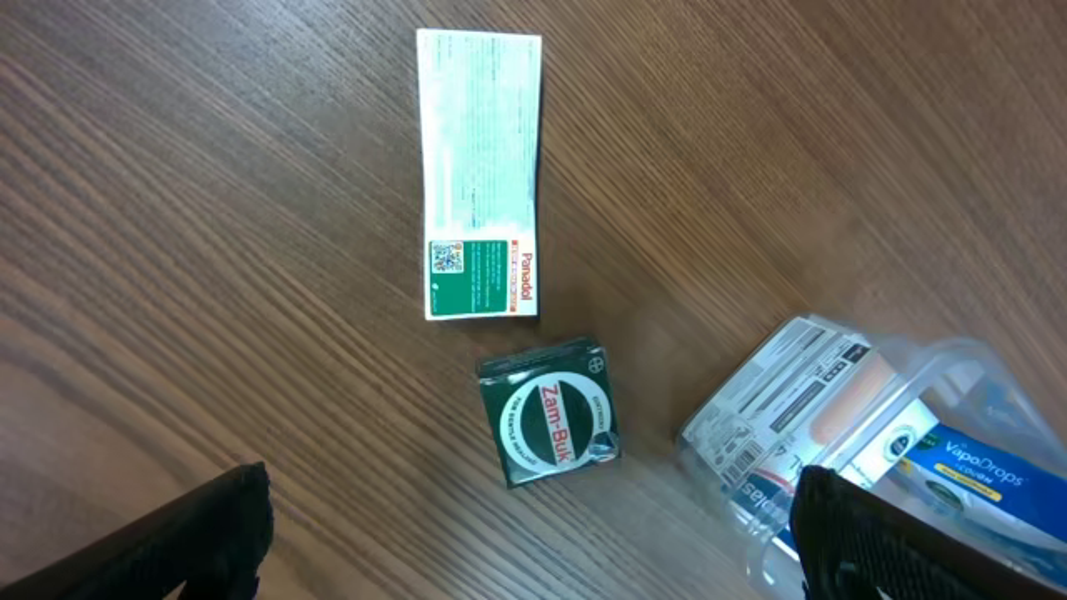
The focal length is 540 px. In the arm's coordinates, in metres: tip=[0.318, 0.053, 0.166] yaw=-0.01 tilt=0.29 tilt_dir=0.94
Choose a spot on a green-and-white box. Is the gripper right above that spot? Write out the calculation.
Green-and-white box: at (479, 67)
Spot straight below the gripper: (475, 300)
Gap right in the image: about 0.002 m
Gap up in the image: about 0.097 m
Image right, in the arm's axes = (cos(yaw), sin(yaw)) = (cos(-0.01), sin(-0.01)) = (1.000, -0.010)
Image up, in the arm's axes = (-sin(yaw), cos(yaw)) = (0.010, 1.000)
Move = gap right * image right + gap up * image up = 0.002 * (1.000, -0.010) + 0.097 * (0.010, 1.000) = (0.003, 0.097) m
Target = tip + move = (0.318, 0.053) + (0.003, 0.097) = (0.321, 0.150) m
Length of the move = sqrt(0.003^2 + 0.097^2) = 0.097 m
Lined up (within 0.02 m)? 0.097 >= 0.02, so no
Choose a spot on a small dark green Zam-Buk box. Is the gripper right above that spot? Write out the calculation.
Small dark green Zam-Buk box: at (546, 389)
Spot straight below the gripper: (475, 300)
Gap right in the image: about 0.032 m
Gap up in the image: about -0.045 m
Image right, in the arm's axes = (cos(yaw), sin(yaw)) = (cos(-0.01), sin(-0.01)) = (1.000, -0.010)
Image up, in the arm's axes = (-sin(yaw), cos(yaw)) = (0.010, 1.000)
Move = gap right * image right + gap up * image up = 0.032 * (1.000, -0.010) + (-0.045) * (0.010, 1.000) = (0.032, -0.045) m
Target = tip + move = (0.318, 0.053) + (0.032, -0.045) = (0.350, 0.008) m
Length of the move = sqrt(0.032^2 + (-0.045)^2) = 0.055 m
Lined up (within 0.02 m)? 0.055 >= 0.02, so no
